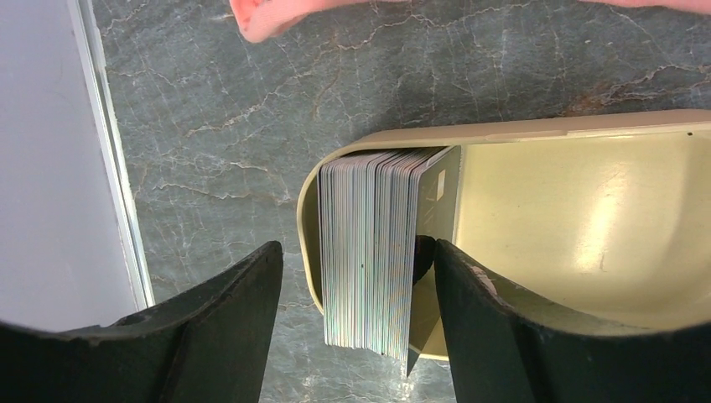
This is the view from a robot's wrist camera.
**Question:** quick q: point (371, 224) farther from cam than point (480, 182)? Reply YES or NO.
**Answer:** NO

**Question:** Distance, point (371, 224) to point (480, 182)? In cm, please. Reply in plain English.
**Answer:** Looks like 6.8 centimetres.

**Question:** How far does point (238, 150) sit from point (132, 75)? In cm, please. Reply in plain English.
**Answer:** Straight line: 8.2 centimetres.

